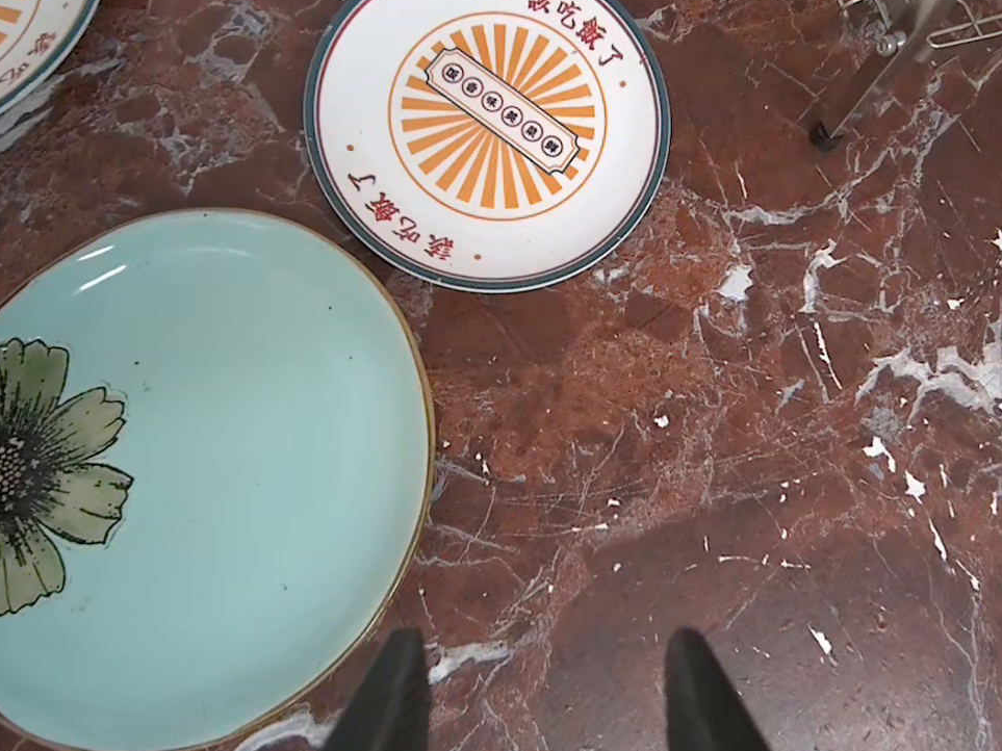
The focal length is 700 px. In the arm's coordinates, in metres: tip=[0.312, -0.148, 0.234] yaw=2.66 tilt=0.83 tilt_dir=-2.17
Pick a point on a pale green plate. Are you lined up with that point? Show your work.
Pale green plate: at (189, 486)
Going straight down, the gripper lands at: (493, 584)
Error right in the image: about -0.128 m
Error up in the image: about 0.037 m
Image right, in the arm's axes = (cos(yaw), sin(yaw)) = (cos(2.66), sin(2.66)) = (-0.886, 0.463)
Image up, in the arm's axes = (-sin(yaw), cos(yaw)) = (-0.463, -0.886)
Move = error right * image right + error up * image up = -0.128 * (-0.886, 0.463) + 0.037 * (-0.463, -0.886) = (0.096, -0.092) m
Target = tip + move = (0.312, -0.148) + (0.096, -0.092) = (0.408, -0.240) m
Distance to move = sqrt(0.096^2 + (-0.092)^2) = 0.133 m
Lined up (within 0.02 m)? 0.133 >= 0.02, so no
